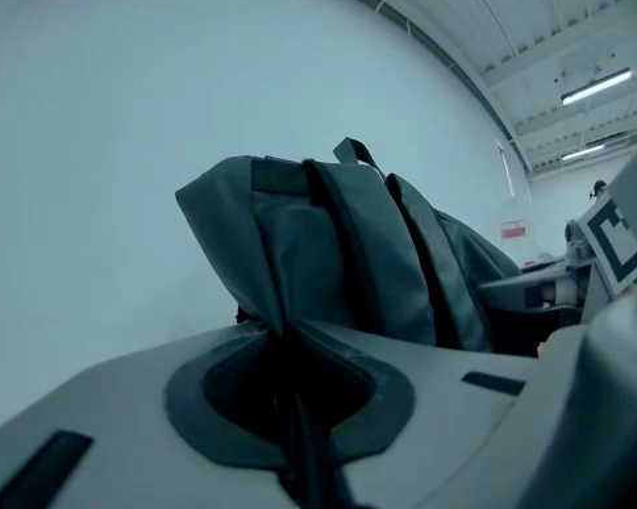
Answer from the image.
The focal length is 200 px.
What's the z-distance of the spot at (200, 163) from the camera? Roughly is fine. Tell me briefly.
Approximately 13 inches.

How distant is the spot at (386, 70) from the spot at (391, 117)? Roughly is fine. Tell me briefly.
13 inches or so.

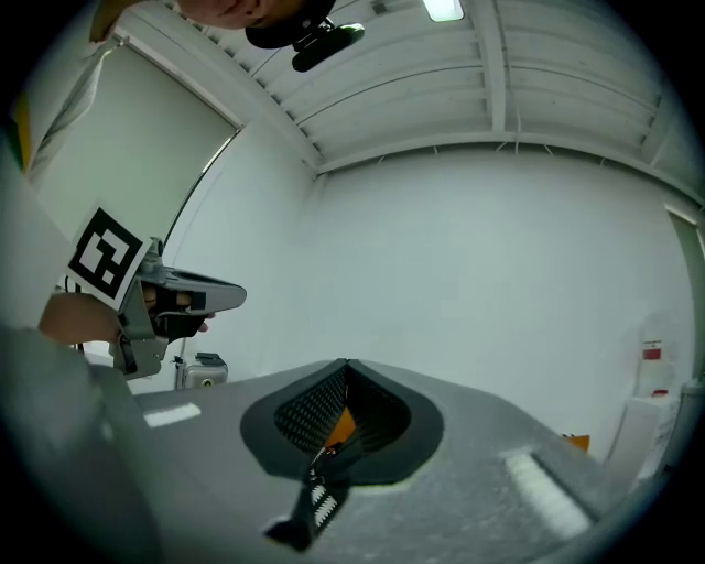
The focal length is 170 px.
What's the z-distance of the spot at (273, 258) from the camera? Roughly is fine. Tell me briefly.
Approximately 58 inches.

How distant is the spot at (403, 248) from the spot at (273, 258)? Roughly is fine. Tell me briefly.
45 inches or so.

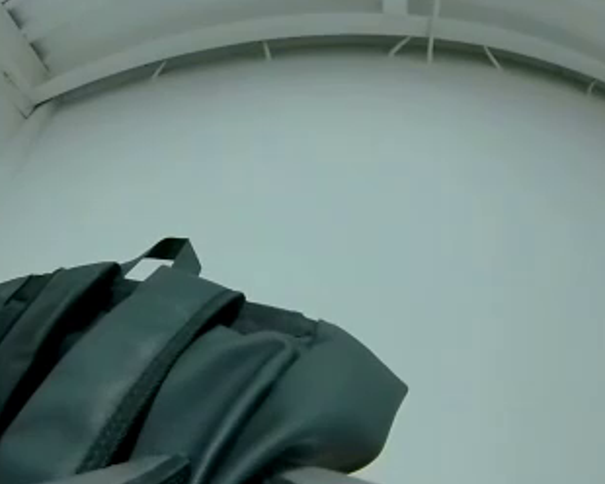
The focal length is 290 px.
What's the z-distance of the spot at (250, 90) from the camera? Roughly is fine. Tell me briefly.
Approximately 47 inches.

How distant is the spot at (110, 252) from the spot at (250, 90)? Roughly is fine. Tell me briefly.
34 inches or so.

